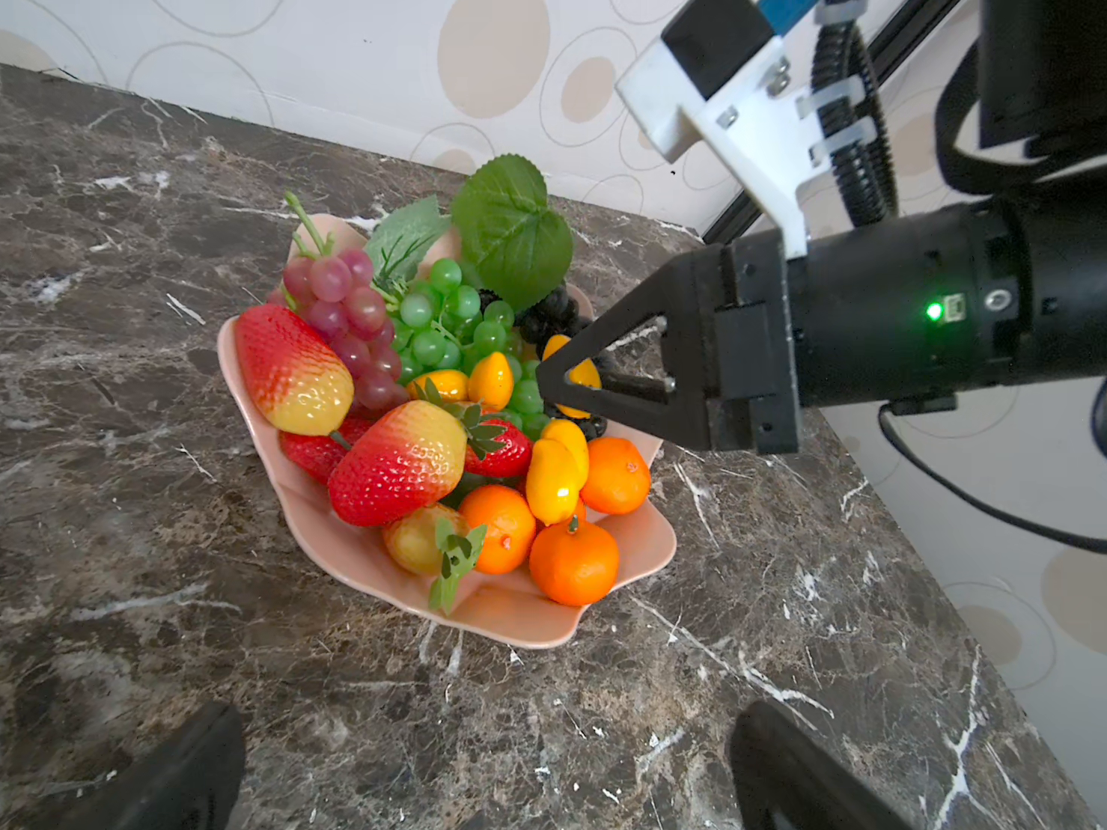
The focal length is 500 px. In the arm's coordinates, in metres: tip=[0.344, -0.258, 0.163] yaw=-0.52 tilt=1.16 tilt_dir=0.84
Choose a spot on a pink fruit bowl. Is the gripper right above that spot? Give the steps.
Pink fruit bowl: at (504, 610)
Where the gripper would land: (322, 801)
Offset right in the picture ≈ 0.059 m
Offset up in the picture ≈ 0.065 m
Picture right, in the arm's axes = (cos(yaw), sin(yaw)) = (cos(-0.52), sin(-0.52)) = (0.868, -0.497)
Picture up, in the arm's axes = (-sin(yaw), cos(yaw)) = (0.497, 0.868)
Move = offset right · picture right + offset up · picture up = 0.059 · (0.868, -0.497) + 0.065 · (0.497, 0.868) = (0.084, 0.027) m
Target = tip + move = (0.344, -0.258) + (0.084, 0.027) = (0.428, -0.231) m
Distance to move = √(0.084² + 0.027²) = 0.088 m
Lined up (within 0.02 m)? 0.088 ≥ 0.02, so no
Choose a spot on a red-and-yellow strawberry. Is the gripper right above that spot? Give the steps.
Red-and-yellow strawberry: at (400, 470)
Where the gripper would land: (322, 801)
Offset right in the picture ≈ -0.004 m
Offset up in the picture ≈ 0.097 m
Picture right, in the arm's axes = (cos(yaw), sin(yaw)) = (cos(-0.52), sin(-0.52)) = (0.868, -0.497)
Picture up, in the arm's axes = (-sin(yaw), cos(yaw)) = (0.497, 0.868)
Move = offset right · picture right + offset up · picture up = -0.004 · (0.868, -0.497) + 0.097 · (0.497, 0.868) = (0.045, 0.086) m
Target = tip + move = (0.344, -0.258) + (0.045, 0.086) = (0.389, -0.172) m
Distance to move = √(0.045² + 0.086²) = 0.097 m
Lined up (within 0.02 m)? 0.097 ≥ 0.02, so no
